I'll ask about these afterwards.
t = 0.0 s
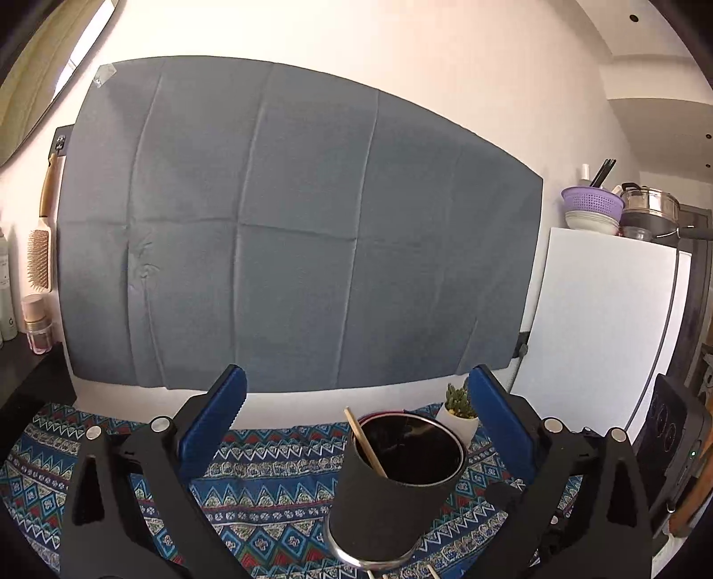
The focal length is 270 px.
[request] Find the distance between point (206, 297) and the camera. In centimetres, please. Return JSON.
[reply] {"result_cm": 40.0}
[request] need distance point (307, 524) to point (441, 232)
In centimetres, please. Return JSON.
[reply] {"result_cm": 55.7}
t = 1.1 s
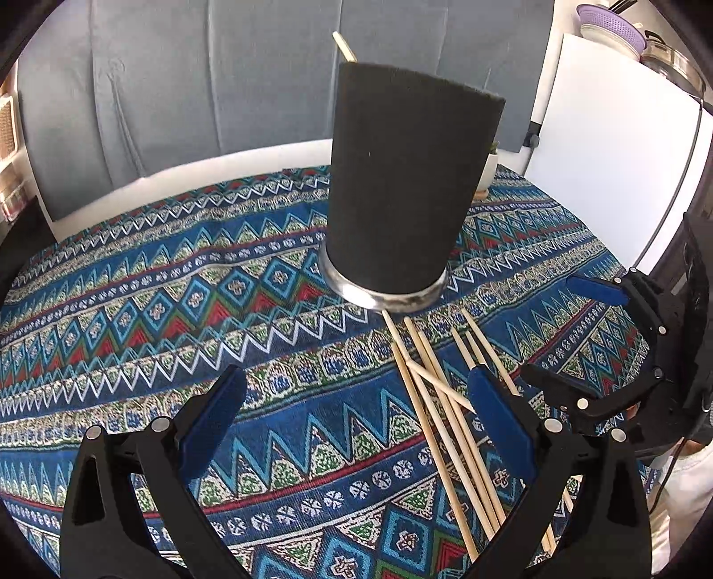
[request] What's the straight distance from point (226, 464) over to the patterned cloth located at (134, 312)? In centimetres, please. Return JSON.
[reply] {"result_cm": 14.8}
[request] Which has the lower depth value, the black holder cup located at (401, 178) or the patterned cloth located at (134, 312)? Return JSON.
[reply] {"result": "black holder cup"}
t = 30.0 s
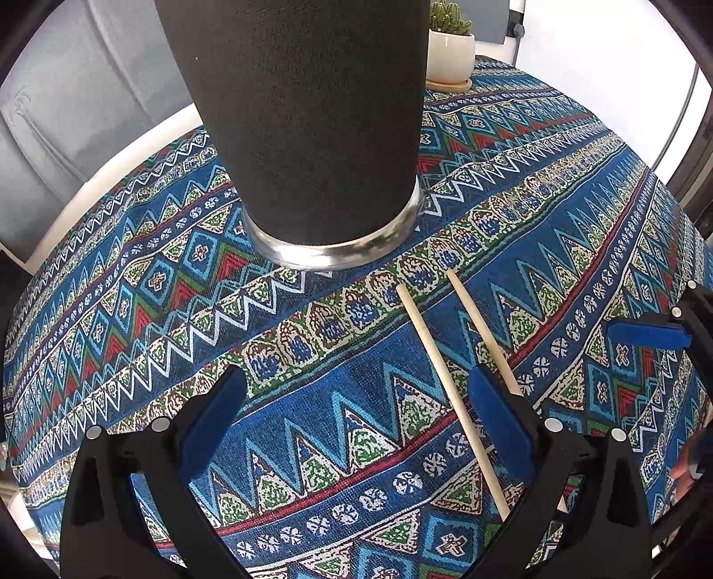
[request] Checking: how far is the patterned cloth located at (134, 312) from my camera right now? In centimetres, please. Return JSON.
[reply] {"result_cm": 14.0}
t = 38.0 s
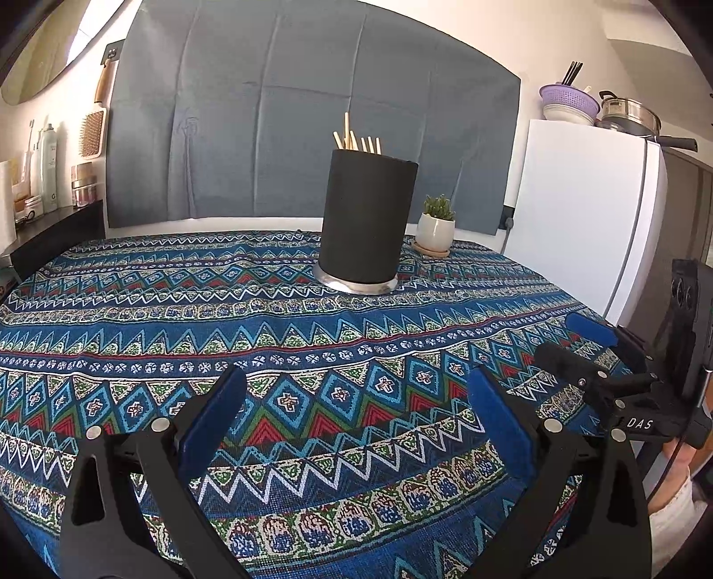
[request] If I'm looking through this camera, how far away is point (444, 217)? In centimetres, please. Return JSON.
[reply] {"result_cm": 51.7}
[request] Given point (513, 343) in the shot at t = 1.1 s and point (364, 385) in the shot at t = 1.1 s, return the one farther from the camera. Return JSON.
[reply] {"result": "point (513, 343) in the shot at t = 1.1 s"}
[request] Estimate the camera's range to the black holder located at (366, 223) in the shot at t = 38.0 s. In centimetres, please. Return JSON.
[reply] {"result_cm": 29.9}
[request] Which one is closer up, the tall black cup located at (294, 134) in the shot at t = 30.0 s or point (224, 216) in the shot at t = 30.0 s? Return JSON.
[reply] {"result": "tall black cup located at (294, 134) in the shot at t = 30.0 s"}
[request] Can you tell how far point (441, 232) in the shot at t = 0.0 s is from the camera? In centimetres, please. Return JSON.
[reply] {"result_cm": 54.7}
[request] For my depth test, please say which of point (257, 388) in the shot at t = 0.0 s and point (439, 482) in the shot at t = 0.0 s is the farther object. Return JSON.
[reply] {"result": "point (257, 388) in the shot at t = 0.0 s"}
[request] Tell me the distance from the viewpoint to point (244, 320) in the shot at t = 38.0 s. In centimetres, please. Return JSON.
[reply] {"result_cm": 24.0}
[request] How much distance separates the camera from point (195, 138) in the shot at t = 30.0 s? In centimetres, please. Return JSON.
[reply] {"result_cm": 22.0}
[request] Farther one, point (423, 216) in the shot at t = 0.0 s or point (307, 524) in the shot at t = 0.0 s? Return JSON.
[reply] {"result": "point (423, 216) in the shot at t = 0.0 s"}
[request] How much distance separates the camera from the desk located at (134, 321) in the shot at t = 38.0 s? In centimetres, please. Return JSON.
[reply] {"result_cm": 19.9}
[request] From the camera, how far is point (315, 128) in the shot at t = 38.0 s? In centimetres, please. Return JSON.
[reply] {"result_cm": 53.4}
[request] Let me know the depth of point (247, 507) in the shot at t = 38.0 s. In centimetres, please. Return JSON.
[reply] {"result_cm": 9.5}
